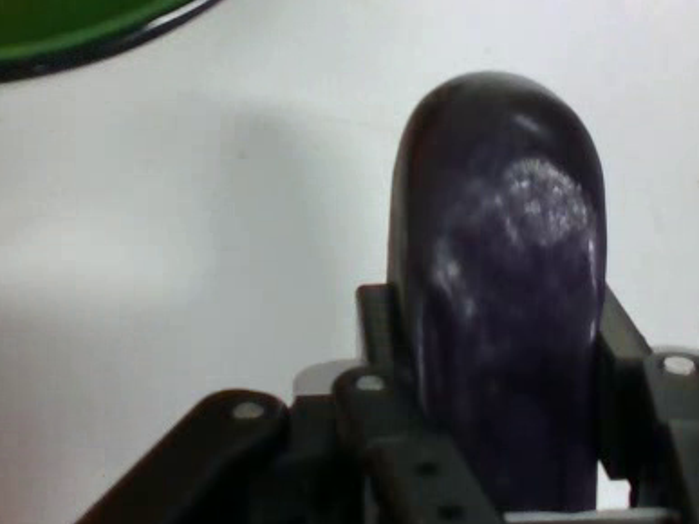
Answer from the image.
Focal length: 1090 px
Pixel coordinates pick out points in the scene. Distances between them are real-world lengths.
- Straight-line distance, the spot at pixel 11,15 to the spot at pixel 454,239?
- 135mm.
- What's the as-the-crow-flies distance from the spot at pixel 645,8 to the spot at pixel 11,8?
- 165mm.
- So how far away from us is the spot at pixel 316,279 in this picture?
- 273mm.
